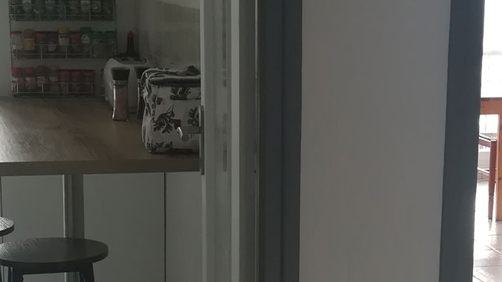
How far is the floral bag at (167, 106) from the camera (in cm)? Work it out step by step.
Edges: (170, 69), (170, 154)
True span: about 24.7 cm
Span in pixels = 154 - 69 = 85 px
Focal length: about 1230 px
Depth = focal length * true span / span in pixels = 1230 * 24.7 / 85 = 357.4 cm
